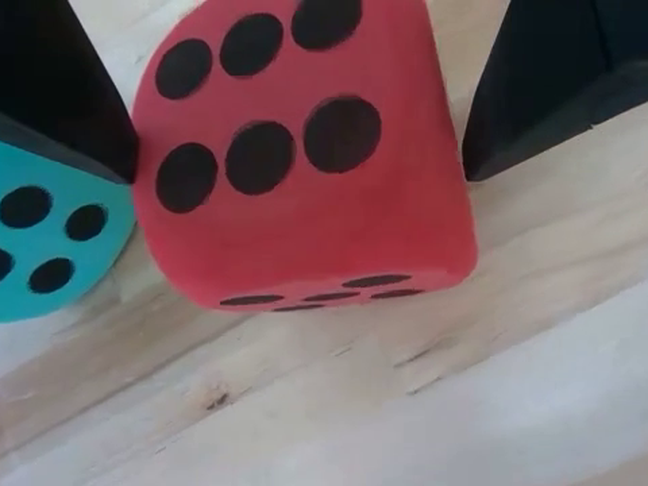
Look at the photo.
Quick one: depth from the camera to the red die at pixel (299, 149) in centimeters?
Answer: 9.0 cm
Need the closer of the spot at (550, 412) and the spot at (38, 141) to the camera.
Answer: the spot at (38, 141)
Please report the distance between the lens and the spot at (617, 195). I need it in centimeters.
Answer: 14.0 cm
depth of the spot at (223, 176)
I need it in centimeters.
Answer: 9.5 cm
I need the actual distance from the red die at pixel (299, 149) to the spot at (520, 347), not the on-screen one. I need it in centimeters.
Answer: 10.2 cm
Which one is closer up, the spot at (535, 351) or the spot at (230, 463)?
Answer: the spot at (535, 351)
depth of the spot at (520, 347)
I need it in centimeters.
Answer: 14.1 cm
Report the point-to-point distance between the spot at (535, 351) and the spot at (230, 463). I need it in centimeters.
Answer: 11.7 cm
